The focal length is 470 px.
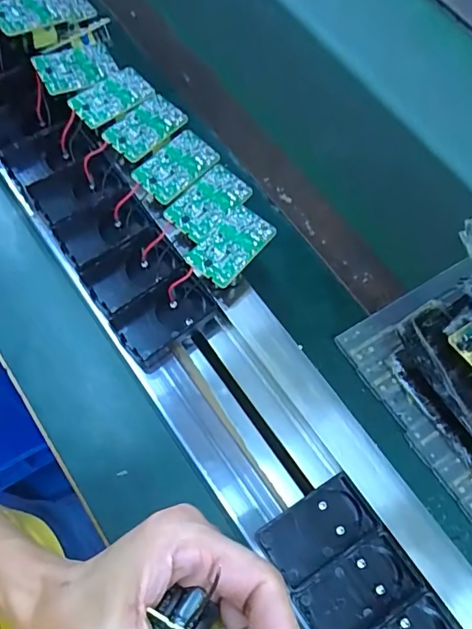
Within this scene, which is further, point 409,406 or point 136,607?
point 409,406

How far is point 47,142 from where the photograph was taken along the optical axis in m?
0.424

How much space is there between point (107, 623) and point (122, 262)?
264 millimetres

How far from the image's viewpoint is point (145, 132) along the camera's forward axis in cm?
40.5

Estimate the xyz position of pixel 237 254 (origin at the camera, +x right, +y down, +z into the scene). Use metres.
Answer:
(0.001, -0.039, 0.351)

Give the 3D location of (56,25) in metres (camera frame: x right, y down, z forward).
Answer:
(-0.149, -0.232, 0.436)

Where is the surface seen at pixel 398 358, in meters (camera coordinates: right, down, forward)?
(0.138, 0.041, 0.397)

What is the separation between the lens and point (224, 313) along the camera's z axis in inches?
14.34

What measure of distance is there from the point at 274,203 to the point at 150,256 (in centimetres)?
16.6

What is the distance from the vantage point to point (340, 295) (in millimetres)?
439

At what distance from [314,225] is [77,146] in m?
0.225

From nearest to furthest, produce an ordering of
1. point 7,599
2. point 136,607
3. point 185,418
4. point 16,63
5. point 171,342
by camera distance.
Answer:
point 136,607 → point 7,599 → point 171,342 → point 185,418 → point 16,63

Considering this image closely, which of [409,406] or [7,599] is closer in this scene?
[7,599]

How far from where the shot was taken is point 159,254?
0.376m

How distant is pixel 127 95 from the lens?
42.1cm

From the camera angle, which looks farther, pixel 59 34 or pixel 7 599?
pixel 59 34

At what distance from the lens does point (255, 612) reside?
0.167m

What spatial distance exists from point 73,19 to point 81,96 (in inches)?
3.69

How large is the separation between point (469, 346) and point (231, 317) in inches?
6.88

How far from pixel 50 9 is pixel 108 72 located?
2.56 inches

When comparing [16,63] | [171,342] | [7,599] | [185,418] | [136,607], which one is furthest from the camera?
[16,63]

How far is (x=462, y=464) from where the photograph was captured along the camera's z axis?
1.175 ft

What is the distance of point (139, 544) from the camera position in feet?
0.627
